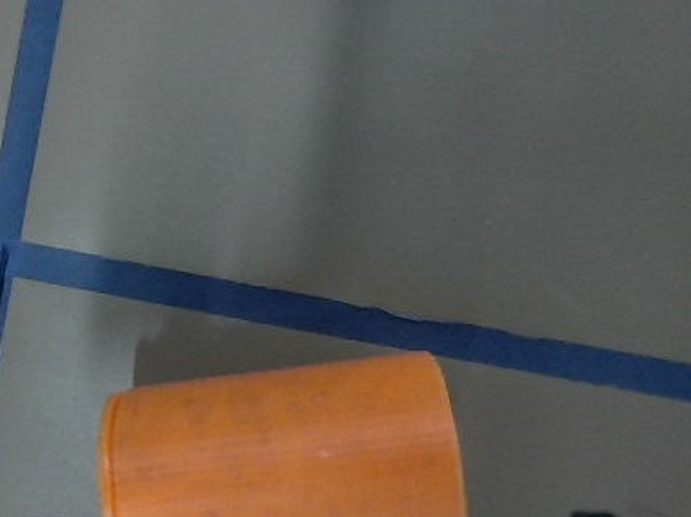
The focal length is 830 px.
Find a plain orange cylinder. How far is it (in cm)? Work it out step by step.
Position in the image: (278, 467)
Opposite edges: (101, 486), (458, 446)
Apparent size = √((458 − 101)² + (486 − 446)²) = 359 px
True size ≈ 7.9 cm
Depth = focal length × true size / apparent size = 830 × 7.9 / 359 = 18.3 cm
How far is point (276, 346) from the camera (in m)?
0.225
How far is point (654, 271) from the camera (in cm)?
22.0
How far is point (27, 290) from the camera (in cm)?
22.8
